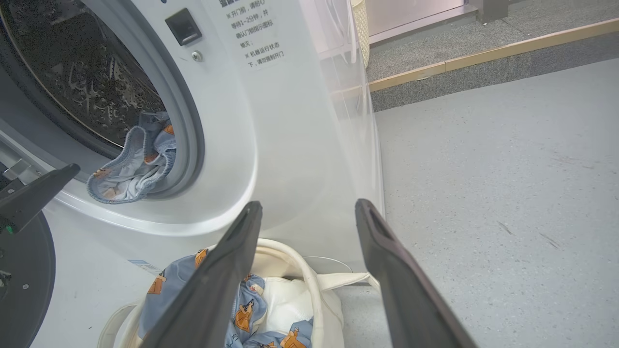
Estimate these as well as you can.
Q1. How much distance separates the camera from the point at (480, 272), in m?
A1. Approx. 0.425 m

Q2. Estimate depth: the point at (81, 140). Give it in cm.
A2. Approx. 39.1 cm

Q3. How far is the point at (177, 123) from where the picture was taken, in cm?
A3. Approx. 25.9 cm

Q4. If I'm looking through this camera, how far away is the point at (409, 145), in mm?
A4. Approx. 716 mm

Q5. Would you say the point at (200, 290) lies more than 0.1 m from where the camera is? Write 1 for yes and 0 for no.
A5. 0

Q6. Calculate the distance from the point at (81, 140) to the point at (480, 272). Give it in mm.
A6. Approx. 736 mm

